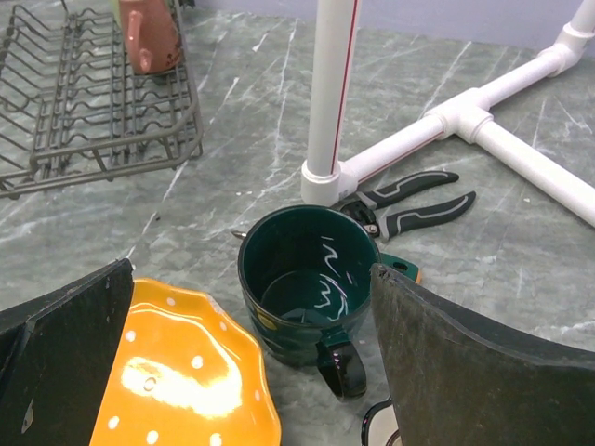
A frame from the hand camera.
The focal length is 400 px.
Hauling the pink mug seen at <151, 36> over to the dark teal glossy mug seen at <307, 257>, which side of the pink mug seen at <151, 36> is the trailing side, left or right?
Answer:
left
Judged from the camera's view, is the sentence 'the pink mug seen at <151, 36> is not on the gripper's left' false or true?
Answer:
false
